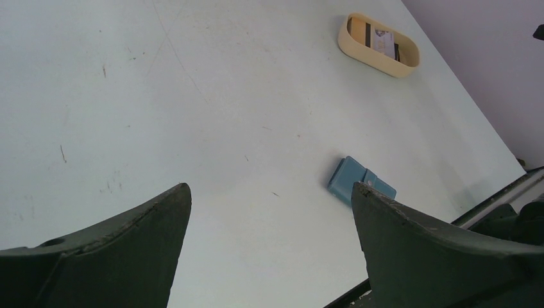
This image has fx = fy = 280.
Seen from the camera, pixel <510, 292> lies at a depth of 0.053 m.
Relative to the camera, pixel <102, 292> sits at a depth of 0.072 m.
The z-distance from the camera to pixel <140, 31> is 0.459 m.
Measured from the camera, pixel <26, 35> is 0.394 m away.
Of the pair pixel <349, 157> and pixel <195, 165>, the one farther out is pixel <349, 157>.
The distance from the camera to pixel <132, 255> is 0.087 m.
